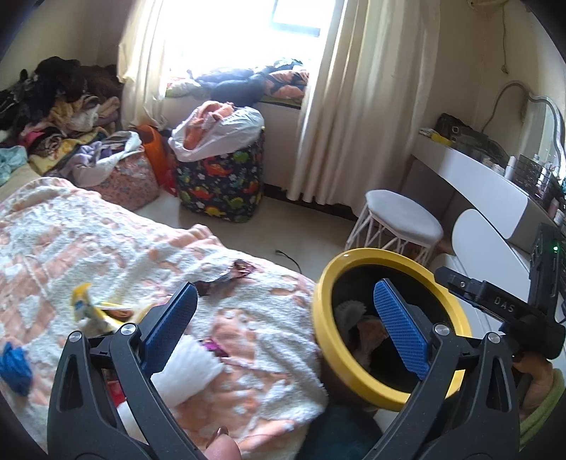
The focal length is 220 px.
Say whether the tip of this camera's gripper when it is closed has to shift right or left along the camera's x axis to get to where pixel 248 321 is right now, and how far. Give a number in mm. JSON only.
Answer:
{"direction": "left", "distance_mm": 39}

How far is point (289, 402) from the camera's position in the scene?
0.17m

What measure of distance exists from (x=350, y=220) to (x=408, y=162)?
57.2 centimetres

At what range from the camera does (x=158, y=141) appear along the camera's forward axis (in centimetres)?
126.2

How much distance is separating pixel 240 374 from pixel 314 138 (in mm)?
1153

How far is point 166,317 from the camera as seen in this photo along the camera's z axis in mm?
77

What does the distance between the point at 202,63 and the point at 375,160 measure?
66.40 inches

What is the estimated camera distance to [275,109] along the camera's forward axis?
1.21m

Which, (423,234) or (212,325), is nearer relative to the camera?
(212,325)

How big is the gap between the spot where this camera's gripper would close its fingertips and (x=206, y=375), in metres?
0.10

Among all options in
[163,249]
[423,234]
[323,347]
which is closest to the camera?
[323,347]

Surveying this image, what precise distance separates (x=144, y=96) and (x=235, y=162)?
3.145ft

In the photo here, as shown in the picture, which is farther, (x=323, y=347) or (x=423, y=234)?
(x=423, y=234)

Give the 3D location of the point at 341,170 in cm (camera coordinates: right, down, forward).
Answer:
(34.7, -32.5, 123.4)

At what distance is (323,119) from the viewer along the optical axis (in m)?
1.06

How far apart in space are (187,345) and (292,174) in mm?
1297

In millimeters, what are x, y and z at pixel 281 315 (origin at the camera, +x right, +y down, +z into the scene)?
(-2, 110, 252)

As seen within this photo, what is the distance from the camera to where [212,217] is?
48.26 inches

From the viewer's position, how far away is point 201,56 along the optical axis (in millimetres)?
1418

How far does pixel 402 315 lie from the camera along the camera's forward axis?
81mm

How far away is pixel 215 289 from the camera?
25.0 cm

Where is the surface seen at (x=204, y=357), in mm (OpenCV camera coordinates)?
(-61, 103, 139)

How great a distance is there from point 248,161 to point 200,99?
2.392 feet

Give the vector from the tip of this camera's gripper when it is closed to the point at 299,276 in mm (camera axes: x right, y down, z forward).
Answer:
(28, 47, 212)

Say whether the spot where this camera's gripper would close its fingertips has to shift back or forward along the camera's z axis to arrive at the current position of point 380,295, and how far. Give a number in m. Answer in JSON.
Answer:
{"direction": "back", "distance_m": 0.025}

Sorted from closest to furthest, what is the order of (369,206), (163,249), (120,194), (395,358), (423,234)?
(163,249)
(395,358)
(423,234)
(369,206)
(120,194)

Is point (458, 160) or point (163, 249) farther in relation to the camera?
point (458, 160)
